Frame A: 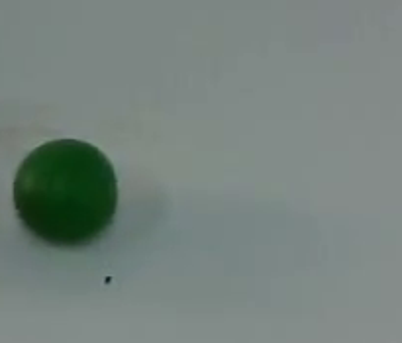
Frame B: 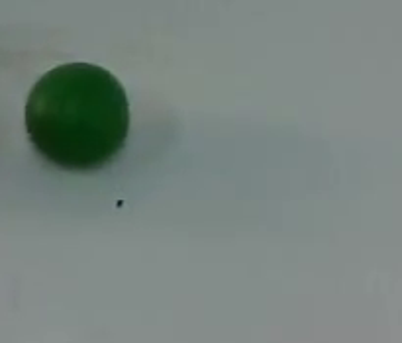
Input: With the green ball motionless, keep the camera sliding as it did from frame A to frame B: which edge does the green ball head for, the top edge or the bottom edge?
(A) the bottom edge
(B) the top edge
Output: (B)
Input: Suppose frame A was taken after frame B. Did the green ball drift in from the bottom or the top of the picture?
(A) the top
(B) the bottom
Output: (A)
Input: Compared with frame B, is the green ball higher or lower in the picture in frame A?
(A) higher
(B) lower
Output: (B)
